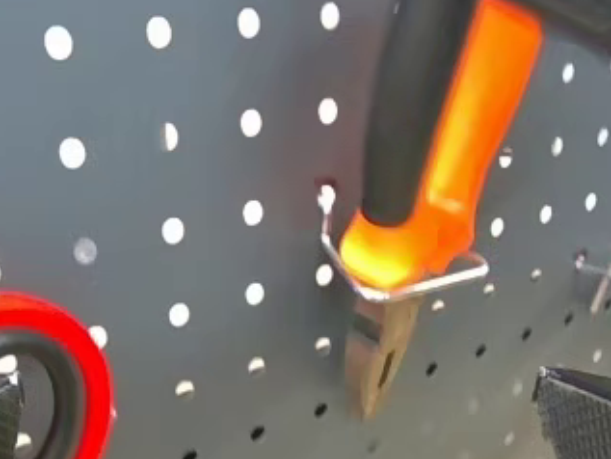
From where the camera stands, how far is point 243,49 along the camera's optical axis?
0.180 metres

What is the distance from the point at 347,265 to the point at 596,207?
0.128 meters

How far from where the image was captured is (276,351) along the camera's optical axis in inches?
8.42

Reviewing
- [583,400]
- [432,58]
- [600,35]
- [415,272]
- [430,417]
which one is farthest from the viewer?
[430,417]

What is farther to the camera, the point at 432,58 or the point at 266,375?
the point at 266,375

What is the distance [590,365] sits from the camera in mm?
315

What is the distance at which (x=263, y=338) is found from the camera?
0.687 feet

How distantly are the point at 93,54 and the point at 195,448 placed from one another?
0.111m

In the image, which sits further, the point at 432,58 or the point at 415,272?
the point at 415,272

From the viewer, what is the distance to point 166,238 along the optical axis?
0.595ft

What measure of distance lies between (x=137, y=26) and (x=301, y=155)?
0.055 metres

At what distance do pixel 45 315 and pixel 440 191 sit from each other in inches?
3.57

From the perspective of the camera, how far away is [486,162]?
6.96 inches

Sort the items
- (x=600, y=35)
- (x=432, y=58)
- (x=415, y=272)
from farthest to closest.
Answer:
(x=415, y=272)
(x=432, y=58)
(x=600, y=35)

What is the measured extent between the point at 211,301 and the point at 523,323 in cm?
13.3

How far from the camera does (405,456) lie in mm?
267

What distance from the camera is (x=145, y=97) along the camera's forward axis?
16.8cm

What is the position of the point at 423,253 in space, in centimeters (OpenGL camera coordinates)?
(2.7, -0.6, -18.4)

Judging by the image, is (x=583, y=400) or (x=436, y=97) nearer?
(x=583, y=400)

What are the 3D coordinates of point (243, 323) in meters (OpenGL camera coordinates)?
(-0.017, -0.025, -0.204)

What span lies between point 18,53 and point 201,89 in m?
0.042

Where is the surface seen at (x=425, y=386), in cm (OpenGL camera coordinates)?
(4.0, -5.4, -25.9)

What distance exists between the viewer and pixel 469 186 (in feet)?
0.583
